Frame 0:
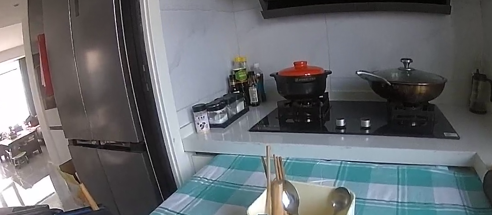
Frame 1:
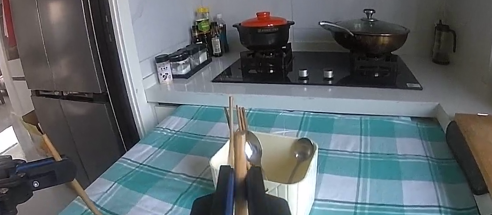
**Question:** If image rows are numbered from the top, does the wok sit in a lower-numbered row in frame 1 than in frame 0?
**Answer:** Yes

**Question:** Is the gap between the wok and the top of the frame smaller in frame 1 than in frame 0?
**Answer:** Yes

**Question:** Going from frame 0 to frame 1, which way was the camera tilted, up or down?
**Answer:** Down

